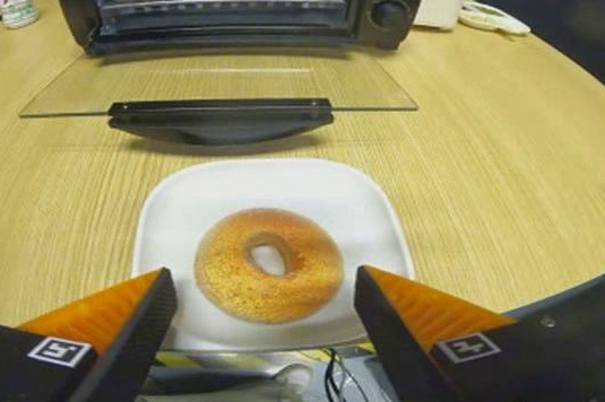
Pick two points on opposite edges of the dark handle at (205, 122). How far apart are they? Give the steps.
Actual span ≈ 15.3 cm
Edges: (109, 123), (333, 121)
Apparent span = sqrt((333 - 109)^2 + (123 - 121)^2) = 224 px
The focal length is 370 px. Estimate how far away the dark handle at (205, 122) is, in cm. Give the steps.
Depth = focal length * actual span / apparent span = 370 * 15.3 / 224 = 25.3 cm
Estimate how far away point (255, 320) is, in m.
0.159
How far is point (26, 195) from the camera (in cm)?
22.6
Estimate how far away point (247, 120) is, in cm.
24.3
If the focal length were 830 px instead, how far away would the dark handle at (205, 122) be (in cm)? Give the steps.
Depth = focal length * actual span / apparent span = 830 * 15.3 / 224 = 56.7 cm
